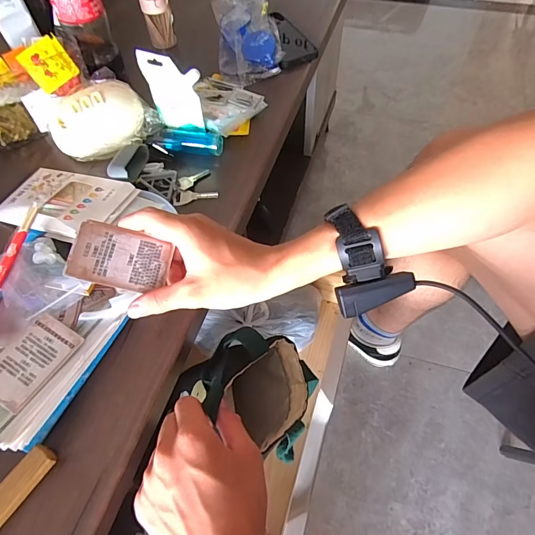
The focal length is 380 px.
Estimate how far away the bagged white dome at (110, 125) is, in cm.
54.5
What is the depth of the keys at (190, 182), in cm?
51.5
